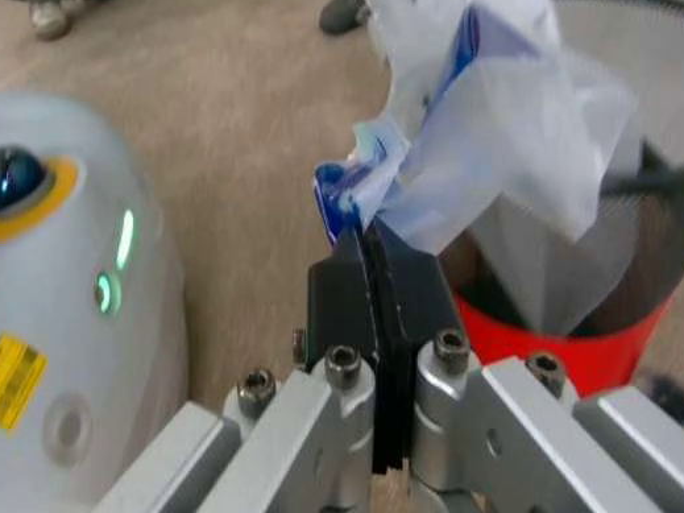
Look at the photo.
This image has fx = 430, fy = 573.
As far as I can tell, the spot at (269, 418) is 7.3 cm from the camera.
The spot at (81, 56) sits 116.2 cm from the camera.
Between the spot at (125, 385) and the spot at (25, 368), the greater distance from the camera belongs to the spot at (125, 385).
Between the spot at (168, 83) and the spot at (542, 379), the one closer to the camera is the spot at (542, 379).
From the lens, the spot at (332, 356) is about 8.8 cm away.
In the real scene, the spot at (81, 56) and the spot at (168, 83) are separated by 37.9 cm, point to point.
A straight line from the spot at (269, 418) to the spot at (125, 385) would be 30.2 cm long.
